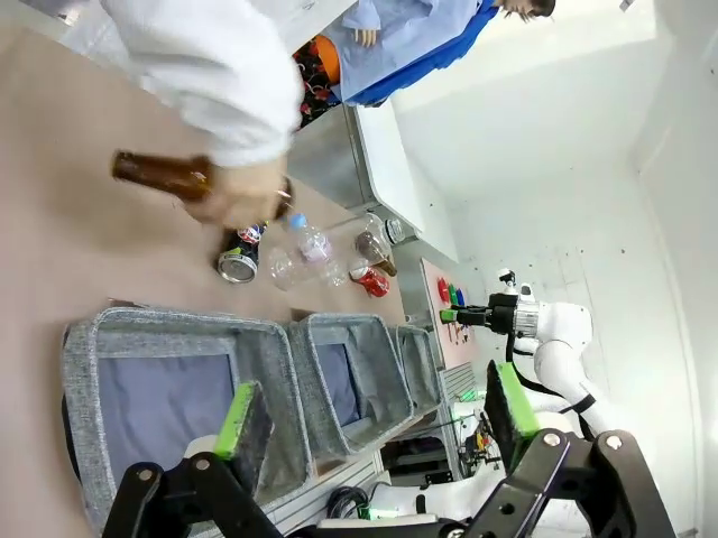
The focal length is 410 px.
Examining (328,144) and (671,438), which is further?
(671,438)

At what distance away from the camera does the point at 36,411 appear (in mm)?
267

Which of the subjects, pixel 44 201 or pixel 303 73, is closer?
pixel 44 201

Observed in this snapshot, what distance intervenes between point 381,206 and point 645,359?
9.356ft

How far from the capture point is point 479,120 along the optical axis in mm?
2617

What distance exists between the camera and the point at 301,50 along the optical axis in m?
1.10

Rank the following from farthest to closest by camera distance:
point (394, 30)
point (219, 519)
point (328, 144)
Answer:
1. point (328, 144)
2. point (394, 30)
3. point (219, 519)

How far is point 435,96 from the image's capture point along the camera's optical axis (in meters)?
2.41

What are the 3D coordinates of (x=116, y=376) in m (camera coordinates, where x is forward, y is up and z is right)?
(0.357, -0.104, -0.250)

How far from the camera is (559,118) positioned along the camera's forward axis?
8.446 ft

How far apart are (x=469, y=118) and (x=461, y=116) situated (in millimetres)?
71

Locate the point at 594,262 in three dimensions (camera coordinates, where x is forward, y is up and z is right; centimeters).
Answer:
(308.6, 10.5, 200.3)

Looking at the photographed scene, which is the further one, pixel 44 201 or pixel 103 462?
pixel 44 201

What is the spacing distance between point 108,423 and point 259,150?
30.0 cm

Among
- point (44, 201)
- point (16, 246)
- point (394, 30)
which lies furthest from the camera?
point (394, 30)

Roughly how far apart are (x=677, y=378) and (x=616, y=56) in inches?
102.74

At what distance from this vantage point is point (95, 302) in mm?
365

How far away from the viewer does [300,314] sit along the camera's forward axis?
73.1 centimetres

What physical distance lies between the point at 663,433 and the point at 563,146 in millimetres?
2617

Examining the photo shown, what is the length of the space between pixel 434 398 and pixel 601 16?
2.33 meters

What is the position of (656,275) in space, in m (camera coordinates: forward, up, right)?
(2.818, 0.000, 2.531)

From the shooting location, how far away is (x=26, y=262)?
0.29 meters

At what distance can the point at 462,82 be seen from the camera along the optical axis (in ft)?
7.52
